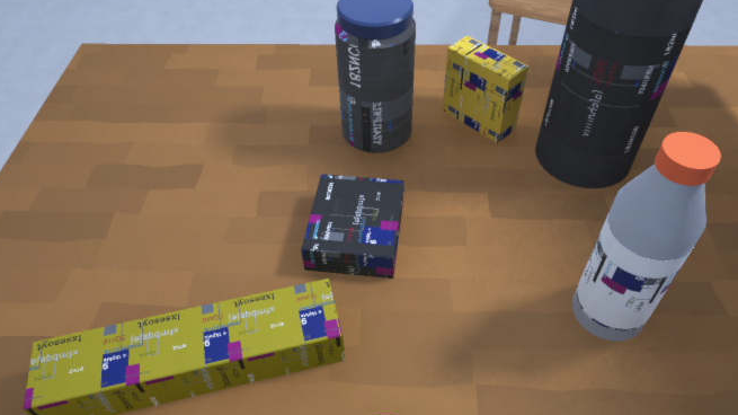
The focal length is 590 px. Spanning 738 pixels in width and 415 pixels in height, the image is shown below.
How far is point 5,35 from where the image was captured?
2.39m

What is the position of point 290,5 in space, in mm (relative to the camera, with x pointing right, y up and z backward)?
(-333, 855, -2500)

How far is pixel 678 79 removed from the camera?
2.079 ft

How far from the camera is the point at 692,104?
23.84 inches

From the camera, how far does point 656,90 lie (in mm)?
457

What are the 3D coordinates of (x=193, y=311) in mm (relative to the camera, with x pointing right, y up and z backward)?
(-122, -72, -411)

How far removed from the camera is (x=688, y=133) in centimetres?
33.3

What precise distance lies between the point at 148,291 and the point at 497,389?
27.6 cm

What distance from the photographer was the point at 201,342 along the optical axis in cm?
39.5

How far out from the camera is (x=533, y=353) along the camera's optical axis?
0.42m

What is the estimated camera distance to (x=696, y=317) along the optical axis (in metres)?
0.44

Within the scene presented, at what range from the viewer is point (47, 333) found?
444 millimetres

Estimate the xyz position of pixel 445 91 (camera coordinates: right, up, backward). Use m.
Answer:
(0.076, 0.115, -0.586)

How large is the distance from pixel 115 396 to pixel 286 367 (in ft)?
0.36

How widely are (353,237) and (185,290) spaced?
0.14 metres
